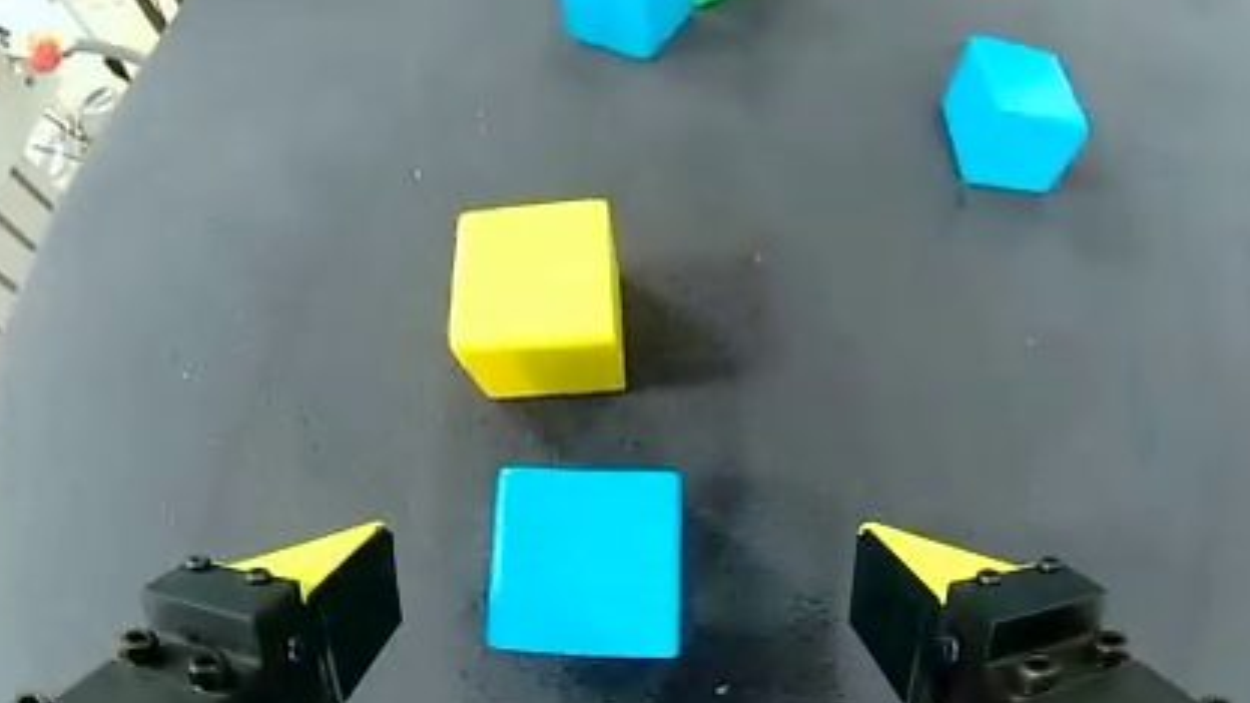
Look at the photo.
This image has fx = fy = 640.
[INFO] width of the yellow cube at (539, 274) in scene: 3.0 centimetres
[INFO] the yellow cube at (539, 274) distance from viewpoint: 11.4 centimetres
